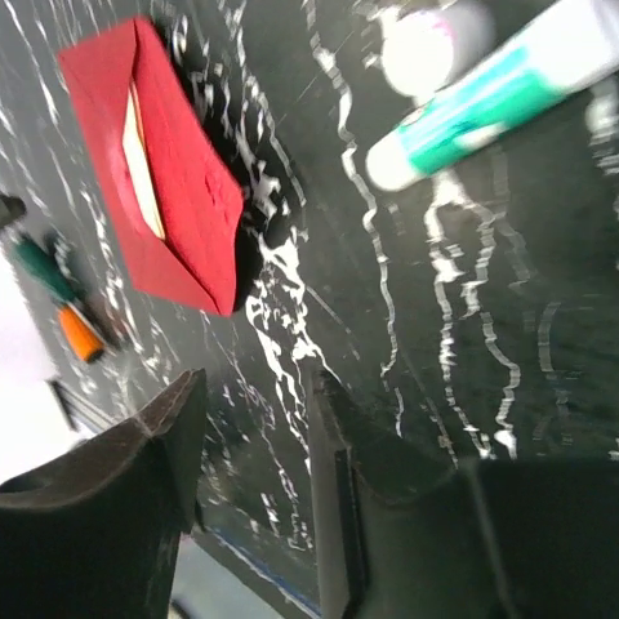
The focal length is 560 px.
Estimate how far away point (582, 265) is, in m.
0.160
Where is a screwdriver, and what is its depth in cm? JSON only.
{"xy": [34, 258], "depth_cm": 55.9}
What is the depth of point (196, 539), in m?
0.631
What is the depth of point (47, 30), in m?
0.351
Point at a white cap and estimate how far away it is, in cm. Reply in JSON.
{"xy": [390, 170], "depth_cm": 17.9}
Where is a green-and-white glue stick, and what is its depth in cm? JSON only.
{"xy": [580, 41], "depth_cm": 12.5}
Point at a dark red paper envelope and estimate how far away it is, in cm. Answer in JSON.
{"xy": [181, 267], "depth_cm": 34.5}
